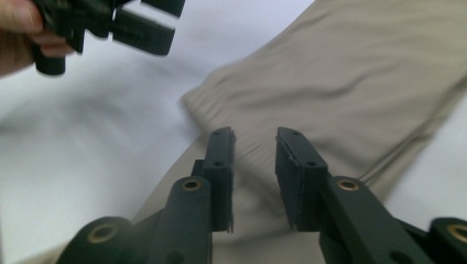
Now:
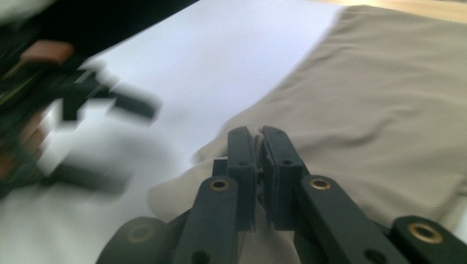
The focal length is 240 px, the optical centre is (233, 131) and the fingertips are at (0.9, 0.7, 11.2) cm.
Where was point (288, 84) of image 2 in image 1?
[275, 44]
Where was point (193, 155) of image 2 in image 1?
[179, 99]
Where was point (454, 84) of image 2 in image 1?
[434, 44]
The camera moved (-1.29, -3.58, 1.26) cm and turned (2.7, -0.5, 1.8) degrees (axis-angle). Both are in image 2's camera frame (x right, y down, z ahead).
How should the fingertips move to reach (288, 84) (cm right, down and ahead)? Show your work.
Match in image 1: (275, 44)
Lens distortion: small
With the camera's turn undone = (275, 44) rotated by (-2.7, 0.5, -1.8) degrees = (274, 55)
Disparity in y = 55 - 84 = -29 px
Pixels from centre = 55 - 131 = -76 px
Depth = (focal length * move down - pixels from centre * move ahead) / disparity = (240 * (-3.58) - (-76) * 1.26) / (-29) = (-859.2 - (-95.76)) / (-29) = -763.44 / (-29) = 26.3 cm
Right of the camera = (x - centre x) * depth / focal length = (288 - 233) * 26.3 / 240 = 6.0 cm
Down from the camera = (y - centre y) * depth / focal length = (84 - 131) * 26.3 / 240 = -5.2 cm
From the fingertips = (right, down, depth) - fingertips = (6.0, -5.2, 26.3) - (0.9, 0.7, 11.2) = (5.1, -5.9, 15.1) cm
Is that point where the fingertips would close? no
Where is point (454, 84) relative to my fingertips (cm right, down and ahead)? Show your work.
Match in image 1: (434, 44)
Lens distortion: small
With the camera's turn undone = (434, 44) rotated by (-2.7, 0.5, -1.8) degrees = (432, 50)
Disparity in y = 50 - 84 = -34 px
Pixels from centre = 50 - 131 = -81 px
Depth = (focal length * move down - pixels from centre * move ahead) / disparity = (240 * (-3.58) - (-81) * 1.26) / (-34) = (-859.2 - (-102.06)) / (-34) = -757.14 / (-34) = 22.3 cm
Right of the camera: about 20.7 cm
Down from the camera: about -4.5 cm
From the fingertips = (right, down, depth) - fingertips = (20.7, -4.5, 22.3) - (0.9, 0.7, 11.2) = (19.8, -5.2, 11.1) cm
Is that point where the fingertips would close? no
